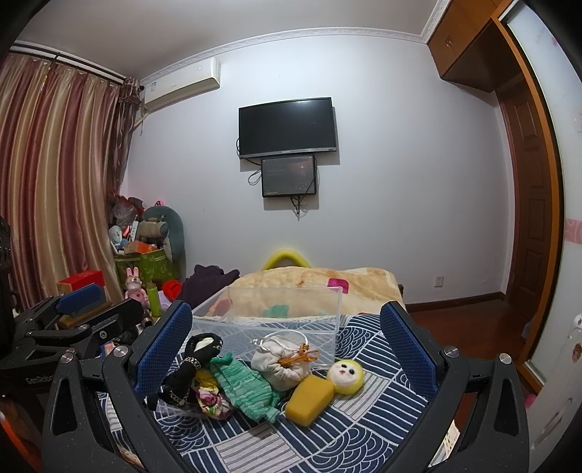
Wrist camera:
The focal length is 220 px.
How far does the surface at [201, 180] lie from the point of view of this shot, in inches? 69.0 in from the camera.
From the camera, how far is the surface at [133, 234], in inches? Looks like 63.3 in.
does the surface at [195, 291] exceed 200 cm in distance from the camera Nope
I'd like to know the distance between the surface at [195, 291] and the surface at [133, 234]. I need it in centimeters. I'd say 120.3 cm.
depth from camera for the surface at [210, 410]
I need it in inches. It's roughly 7.6 in from the lens.
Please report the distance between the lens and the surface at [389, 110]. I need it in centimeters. The surface at [389, 110] sits about 140.0 cm away.
